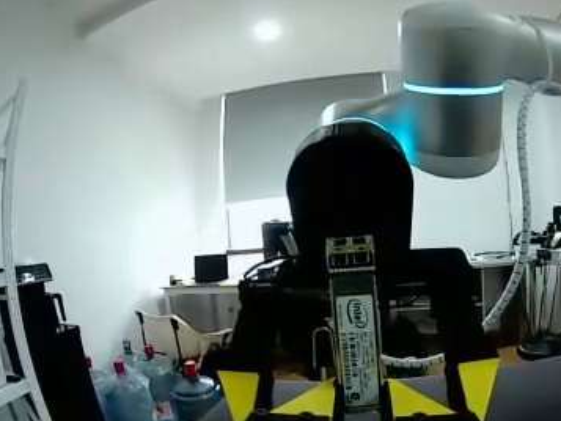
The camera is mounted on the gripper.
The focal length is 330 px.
Estimate depth: the slim silver metal optical module at pixel (352, 329).
=> Approx. 0.1 meters.
Need to know if the spot at (498, 391) is further from the camera than the spot at (220, 161). (yes/no)
=> No.
How far does the camera sit from the spot at (547, 266)?
=> Approx. 1.7 meters.
How far away does the spot at (208, 19) sit from the point where this was shot?
=> Approx. 2.0 meters.
Which would the camera see as farther away: the spot at (464, 212) or the spot at (533, 368)?
=> The spot at (464, 212).
Can you tell how far the spot at (420, 212) is from the camera?
=> Approx. 2.6 meters.
Estimate the real-world distance between the slim silver metal optical module at pixel (352, 329) and the spot at (547, 266).
=> Approx. 2.4 meters.
